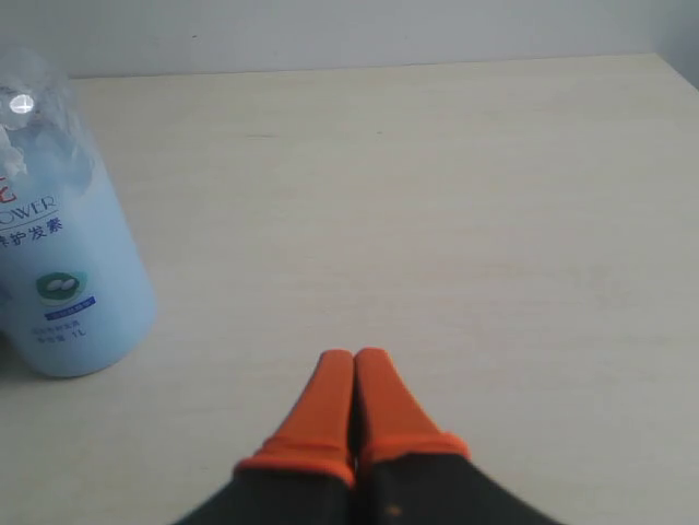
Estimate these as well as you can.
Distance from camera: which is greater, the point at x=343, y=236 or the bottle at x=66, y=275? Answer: the point at x=343, y=236
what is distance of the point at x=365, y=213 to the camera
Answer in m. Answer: 0.447 metres
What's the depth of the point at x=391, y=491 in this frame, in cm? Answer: 6.7 centimetres
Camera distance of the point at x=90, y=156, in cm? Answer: 28.8 centimetres
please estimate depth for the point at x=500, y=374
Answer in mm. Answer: 335 millimetres
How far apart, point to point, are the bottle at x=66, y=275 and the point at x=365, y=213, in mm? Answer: 234 millimetres
